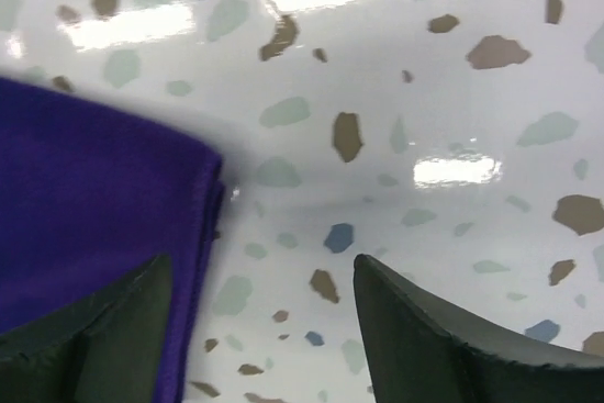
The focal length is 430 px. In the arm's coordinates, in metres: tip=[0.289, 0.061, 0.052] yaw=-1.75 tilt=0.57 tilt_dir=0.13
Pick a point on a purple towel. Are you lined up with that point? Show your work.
Purple towel: at (43, 192)
Going straight down, the gripper lands at: (283, 216)
Error right in the image ≈ -0.118 m
Error up in the image ≈ 0.006 m
Image right, in the arm's axes = (cos(yaw), sin(yaw)) = (cos(-1.75), sin(-1.75)) = (-0.178, -0.984)
Image up, in the arm's axes = (-sin(yaw), cos(yaw)) = (0.984, -0.178)
Move = error right × image right + error up × image up = -0.118 × (-0.178, -0.984) + 0.006 × (0.984, -0.178) = (0.027, 0.115) m
Target = tip + move = (0.289, 0.061) + (0.027, 0.115) = (0.316, 0.176) m
Length of the move = √(0.027² + 0.115²) = 0.118 m
Lined up (within 0.02 m)? 0.118 ≥ 0.02, so no
